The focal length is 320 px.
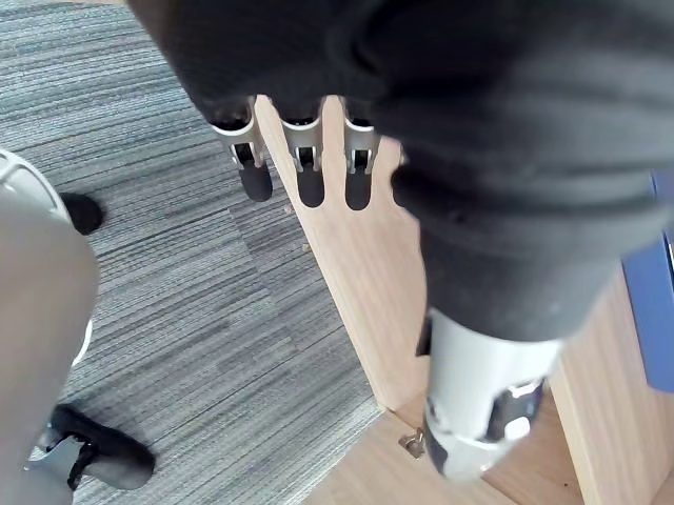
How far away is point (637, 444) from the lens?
12.75 inches

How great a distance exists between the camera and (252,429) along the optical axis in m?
0.60

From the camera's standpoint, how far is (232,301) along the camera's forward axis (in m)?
0.59

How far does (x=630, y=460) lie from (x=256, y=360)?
0.55m

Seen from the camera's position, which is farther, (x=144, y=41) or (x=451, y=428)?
(x=144, y=41)

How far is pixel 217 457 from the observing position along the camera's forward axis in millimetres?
578

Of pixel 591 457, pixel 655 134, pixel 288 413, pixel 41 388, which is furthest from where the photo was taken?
pixel 288 413

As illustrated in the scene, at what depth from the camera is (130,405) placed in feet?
1.70

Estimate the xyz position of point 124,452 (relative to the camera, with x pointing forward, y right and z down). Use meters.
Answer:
(0.500, -0.352, 0.305)

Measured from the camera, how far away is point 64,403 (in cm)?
48.0

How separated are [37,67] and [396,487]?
0.86 meters

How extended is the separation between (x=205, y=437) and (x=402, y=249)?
0.52m

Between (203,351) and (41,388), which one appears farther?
(203,351)

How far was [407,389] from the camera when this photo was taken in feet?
2.25

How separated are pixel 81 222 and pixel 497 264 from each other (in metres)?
0.61

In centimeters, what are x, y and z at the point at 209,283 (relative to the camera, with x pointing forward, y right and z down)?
(57.0, -24.7, 4.1)

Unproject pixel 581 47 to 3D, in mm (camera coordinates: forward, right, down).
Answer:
(32, 24, -22)

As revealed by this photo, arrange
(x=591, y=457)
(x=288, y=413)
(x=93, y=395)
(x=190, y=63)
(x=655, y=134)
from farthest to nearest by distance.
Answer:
1. (x=288, y=413)
2. (x=93, y=395)
3. (x=591, y=457)
4. (x=190, y=63)
5. (x=655, y=134)

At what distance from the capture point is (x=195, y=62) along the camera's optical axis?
6.2 cm

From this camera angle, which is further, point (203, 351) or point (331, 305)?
point (331, 305)

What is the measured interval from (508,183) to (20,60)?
0.71m

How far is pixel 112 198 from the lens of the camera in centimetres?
50.7

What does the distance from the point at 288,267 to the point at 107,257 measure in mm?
293
